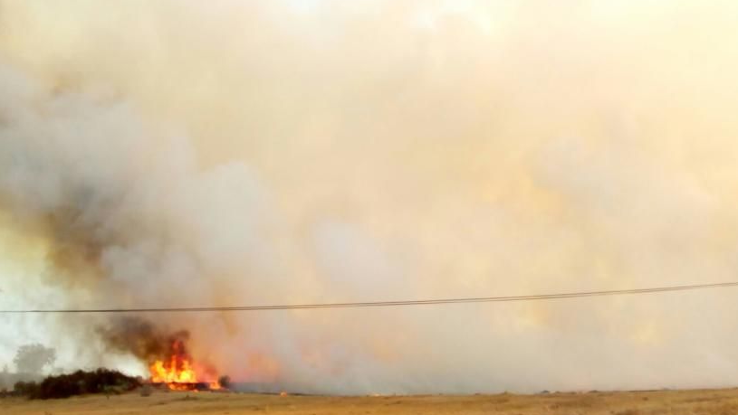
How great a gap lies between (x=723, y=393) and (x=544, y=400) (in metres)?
17.1

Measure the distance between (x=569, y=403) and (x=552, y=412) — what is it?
9.41 meters

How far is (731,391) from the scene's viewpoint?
2908 inches

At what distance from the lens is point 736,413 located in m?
52.8

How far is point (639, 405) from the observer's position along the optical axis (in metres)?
61.1

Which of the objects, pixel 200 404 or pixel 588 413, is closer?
pixel 588 413

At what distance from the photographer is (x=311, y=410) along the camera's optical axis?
67.1m

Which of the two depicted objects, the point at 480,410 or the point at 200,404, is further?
the point at 200,404

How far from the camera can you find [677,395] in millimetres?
71823

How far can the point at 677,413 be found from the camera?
2100 inches

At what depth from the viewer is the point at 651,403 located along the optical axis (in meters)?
62.8

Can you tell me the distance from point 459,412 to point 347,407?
45.4ft

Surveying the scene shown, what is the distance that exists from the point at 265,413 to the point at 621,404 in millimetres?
30839

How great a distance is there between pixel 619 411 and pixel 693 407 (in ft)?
19.6

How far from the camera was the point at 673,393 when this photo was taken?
7553 centimetres

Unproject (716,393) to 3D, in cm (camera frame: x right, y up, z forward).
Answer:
(3387, -1819, 7168)

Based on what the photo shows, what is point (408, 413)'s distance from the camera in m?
60.5

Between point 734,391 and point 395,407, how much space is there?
1356 inches

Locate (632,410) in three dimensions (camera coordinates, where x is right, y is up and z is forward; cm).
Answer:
(2038, -1578, 5673)

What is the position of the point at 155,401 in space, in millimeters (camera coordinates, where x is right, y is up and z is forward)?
(-23205, -21128, 78094)
